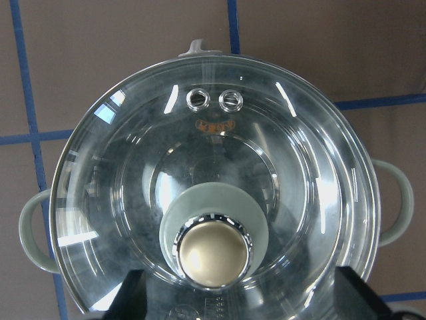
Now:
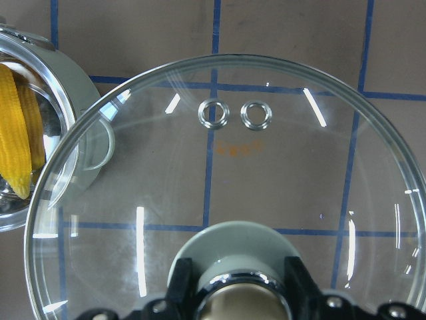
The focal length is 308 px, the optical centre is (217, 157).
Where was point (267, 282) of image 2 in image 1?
moved
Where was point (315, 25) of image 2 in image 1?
out of view
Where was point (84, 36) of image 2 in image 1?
[277, 55]
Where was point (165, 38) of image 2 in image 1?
[385, 41]
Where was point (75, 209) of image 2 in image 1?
out of view
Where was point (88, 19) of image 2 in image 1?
[280, 31]
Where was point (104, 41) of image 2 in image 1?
[304, 57]
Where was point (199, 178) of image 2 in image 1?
out of view
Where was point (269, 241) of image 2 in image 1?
moved
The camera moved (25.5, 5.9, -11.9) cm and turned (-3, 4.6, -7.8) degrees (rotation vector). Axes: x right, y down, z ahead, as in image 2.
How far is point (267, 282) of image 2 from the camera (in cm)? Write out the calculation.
Same point in image 1: it moved, so can't triangulate
Depth by eye ≈ 12.8 cm
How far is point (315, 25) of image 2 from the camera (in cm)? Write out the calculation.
Same point in image 1: out of view, so can't triangulate
Depth by eye ≈ 47.7 cm
